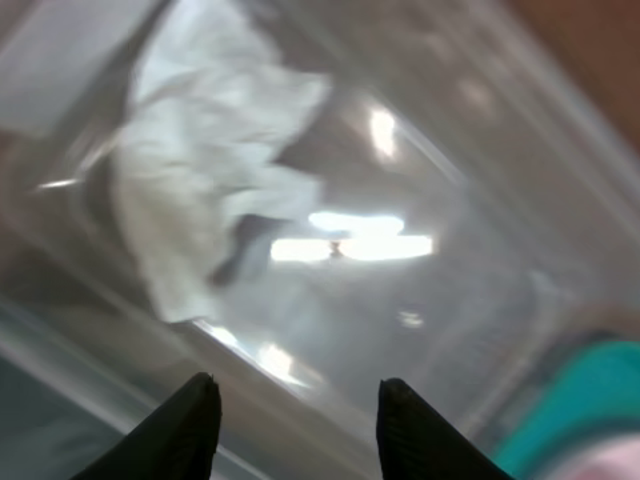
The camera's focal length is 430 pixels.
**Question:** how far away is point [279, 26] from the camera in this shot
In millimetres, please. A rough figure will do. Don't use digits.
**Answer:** two hundred twenty-nine millimetres

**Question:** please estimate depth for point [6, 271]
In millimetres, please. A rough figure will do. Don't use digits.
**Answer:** two hundred thirteen millimetres

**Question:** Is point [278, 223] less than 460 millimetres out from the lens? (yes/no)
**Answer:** yes

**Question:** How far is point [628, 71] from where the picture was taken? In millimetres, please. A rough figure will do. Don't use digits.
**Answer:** two hundred seventy-six millimetres

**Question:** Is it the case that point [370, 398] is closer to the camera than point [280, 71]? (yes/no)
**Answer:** no

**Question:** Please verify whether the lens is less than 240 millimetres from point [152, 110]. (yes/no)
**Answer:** yes

